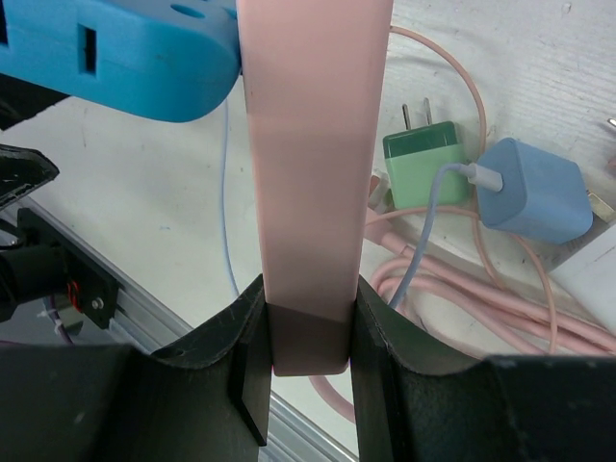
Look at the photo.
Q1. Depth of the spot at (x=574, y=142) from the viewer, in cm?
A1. Depth: 19.5cm.

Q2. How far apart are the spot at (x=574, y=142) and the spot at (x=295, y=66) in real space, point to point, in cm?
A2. It comes to 18.7cm.

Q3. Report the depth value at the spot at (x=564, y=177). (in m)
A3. It's about 0.171m away.

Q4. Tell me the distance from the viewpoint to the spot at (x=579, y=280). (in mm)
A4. 180mm from the camera.

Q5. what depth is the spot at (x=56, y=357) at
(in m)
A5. Looks like 0.033m.

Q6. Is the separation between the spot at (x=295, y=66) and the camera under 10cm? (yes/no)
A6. yes

